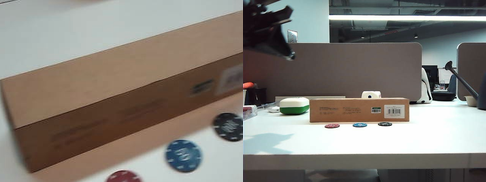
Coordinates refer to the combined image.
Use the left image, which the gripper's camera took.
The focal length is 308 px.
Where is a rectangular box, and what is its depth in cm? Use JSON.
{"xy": [131, 82], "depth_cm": 29.1}
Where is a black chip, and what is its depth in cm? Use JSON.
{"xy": [230, 126], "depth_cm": 34.9}
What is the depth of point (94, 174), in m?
0.31
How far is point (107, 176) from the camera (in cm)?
30.7
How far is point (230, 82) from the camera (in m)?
0.36
